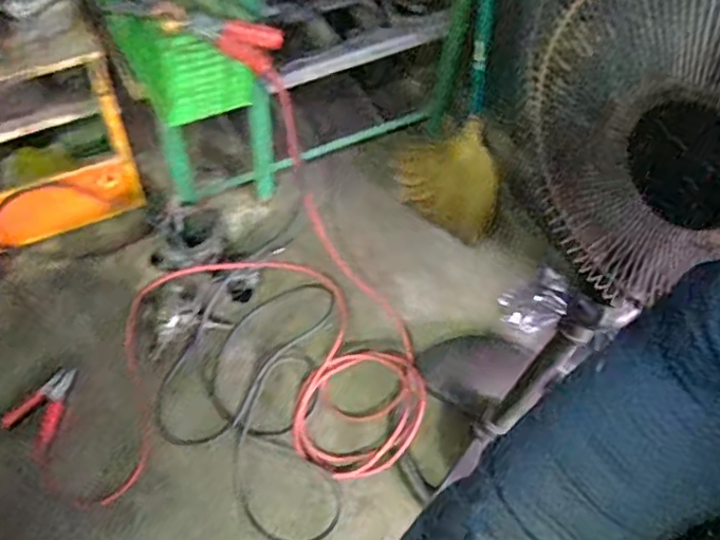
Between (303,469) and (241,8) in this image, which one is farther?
(303,469)

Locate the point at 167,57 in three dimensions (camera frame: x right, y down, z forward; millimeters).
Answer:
(-337, -372, 1146)

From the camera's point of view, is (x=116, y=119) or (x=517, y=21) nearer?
(x=116, y=119)

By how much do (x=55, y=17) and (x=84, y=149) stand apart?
1.560 feet

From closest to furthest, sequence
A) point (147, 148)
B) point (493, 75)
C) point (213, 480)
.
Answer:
point (213, 480)
point (147, 148)
point (493, 75)

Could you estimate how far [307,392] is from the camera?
53.97 inches

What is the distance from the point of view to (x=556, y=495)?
332 millimetres

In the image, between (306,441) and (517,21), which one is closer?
(306,441)

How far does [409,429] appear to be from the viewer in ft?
4.326

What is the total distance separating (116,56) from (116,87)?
2.40 inches

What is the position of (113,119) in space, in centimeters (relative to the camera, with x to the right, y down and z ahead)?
(-51.7, -31.5, 137.1)

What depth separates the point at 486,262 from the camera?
1609 millimetres

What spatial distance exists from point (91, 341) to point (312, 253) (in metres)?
0.528

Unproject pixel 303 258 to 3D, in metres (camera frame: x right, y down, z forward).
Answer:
(-0.130, -0.027, 1.532)

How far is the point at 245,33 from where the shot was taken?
1085mm

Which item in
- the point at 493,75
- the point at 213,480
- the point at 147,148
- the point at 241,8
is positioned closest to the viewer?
the point at 241,8

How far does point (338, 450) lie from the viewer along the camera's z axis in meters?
1.318

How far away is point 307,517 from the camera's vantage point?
4.103ft

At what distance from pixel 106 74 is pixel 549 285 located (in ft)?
3.419

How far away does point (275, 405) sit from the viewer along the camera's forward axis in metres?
1.364

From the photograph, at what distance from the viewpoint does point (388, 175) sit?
1673 mm

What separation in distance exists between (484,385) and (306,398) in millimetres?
368

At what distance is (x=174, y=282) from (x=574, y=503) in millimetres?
1161
